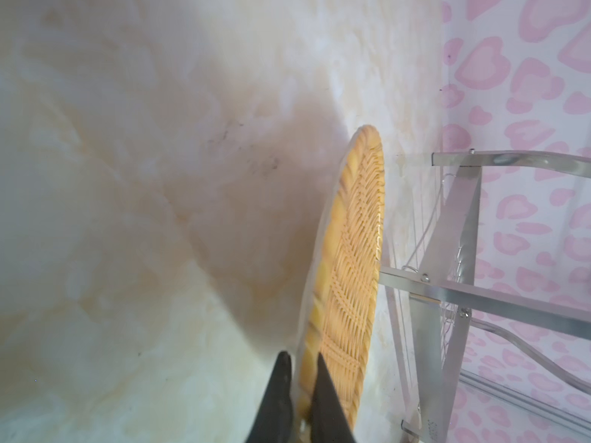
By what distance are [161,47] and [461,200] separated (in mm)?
372

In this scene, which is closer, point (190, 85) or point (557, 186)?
point (190, 85)

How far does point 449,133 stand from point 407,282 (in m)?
0.39

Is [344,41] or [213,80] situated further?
[344,41]

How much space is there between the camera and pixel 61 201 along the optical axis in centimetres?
8.3

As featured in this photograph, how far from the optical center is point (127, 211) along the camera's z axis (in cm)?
9.8

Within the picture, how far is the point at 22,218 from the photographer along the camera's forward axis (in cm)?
7.7

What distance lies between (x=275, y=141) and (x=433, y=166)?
39.6cm

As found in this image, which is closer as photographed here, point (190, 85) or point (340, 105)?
point (190, 85)

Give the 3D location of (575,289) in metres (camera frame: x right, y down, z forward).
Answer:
(0.594, 0.135, 0.532)

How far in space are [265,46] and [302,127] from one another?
0.05 meters

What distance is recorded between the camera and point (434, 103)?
41.0 cm

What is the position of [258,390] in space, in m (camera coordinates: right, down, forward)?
(-0.024, 0.103, 0.166)

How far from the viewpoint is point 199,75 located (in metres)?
0.11

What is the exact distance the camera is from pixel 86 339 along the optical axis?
92mm

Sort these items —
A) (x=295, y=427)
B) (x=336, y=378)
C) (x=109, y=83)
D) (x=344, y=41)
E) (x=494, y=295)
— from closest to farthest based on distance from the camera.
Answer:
1. (x=295, y=427)
2. (x=109, y=83)
3. (x=336, y=378)
4. (x=344, y=41)
5. (x=494, y=295)

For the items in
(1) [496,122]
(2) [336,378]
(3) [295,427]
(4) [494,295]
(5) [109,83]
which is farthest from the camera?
(1) [496,122]

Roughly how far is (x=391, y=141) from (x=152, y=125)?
0.26 m

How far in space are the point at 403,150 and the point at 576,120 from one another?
1.055 ft

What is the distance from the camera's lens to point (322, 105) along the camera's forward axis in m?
0.18

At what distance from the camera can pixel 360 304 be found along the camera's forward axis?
6.91 inches

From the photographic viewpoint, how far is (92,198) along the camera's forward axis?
89 mm

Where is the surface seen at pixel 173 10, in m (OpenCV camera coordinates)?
(-0.049, -0.080, 0.103)
